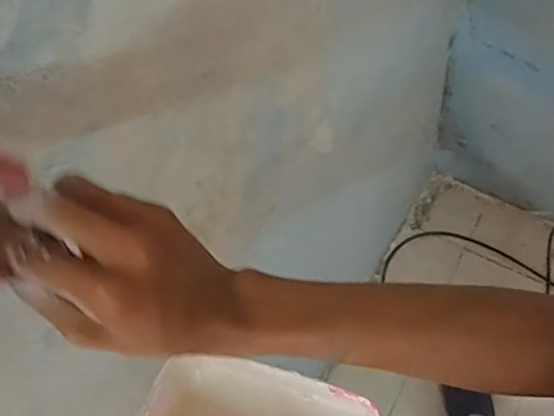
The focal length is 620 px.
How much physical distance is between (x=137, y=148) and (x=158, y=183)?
6.1cm

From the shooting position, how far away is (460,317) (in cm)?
38.9

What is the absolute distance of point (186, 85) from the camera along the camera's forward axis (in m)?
0.581

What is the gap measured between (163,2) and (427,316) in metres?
0.314

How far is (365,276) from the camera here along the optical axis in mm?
1695

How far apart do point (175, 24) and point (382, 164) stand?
118.7cm

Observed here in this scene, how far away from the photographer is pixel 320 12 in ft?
2.538

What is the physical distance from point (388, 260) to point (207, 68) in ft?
4.123

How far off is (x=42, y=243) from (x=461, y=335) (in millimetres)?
246

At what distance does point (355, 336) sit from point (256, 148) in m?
0.405

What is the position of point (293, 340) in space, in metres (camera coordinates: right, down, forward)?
(0.012, 0.082, 0.384)

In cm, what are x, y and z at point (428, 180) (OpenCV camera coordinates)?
(44.9, -8.1, 177.5)

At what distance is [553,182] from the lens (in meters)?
1.628

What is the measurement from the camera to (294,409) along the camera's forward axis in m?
0.558

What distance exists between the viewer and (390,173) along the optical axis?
1.681 m

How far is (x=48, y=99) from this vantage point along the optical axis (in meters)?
0.452

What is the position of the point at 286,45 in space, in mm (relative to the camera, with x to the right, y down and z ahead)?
(17, -184, 728)

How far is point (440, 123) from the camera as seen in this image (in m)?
1.642
